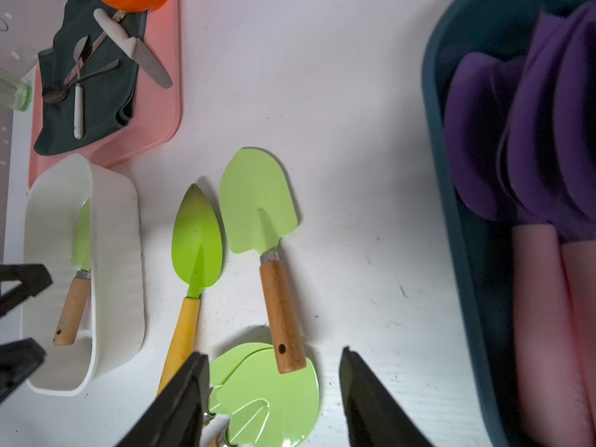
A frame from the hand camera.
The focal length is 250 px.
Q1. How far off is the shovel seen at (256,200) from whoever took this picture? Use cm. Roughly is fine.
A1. The range from the camera to the shovel seen at (256,200) is 25 centimetres.

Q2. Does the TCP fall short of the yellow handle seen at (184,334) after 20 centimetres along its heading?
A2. No.

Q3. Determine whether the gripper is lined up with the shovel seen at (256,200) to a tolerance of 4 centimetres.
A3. Yes.

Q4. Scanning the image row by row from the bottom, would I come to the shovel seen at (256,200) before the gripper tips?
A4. No.

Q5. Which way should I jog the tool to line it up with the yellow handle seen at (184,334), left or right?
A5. The side of the gripper that the yellow handle seen at (184,334) is on is the left.

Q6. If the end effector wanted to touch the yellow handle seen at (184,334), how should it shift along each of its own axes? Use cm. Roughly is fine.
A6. The fingertips will meet the yellow handle seen at (184,334) after a gripper-frame move of 9 centimetres left, 12 centimetres down and 11 centimetres forward.

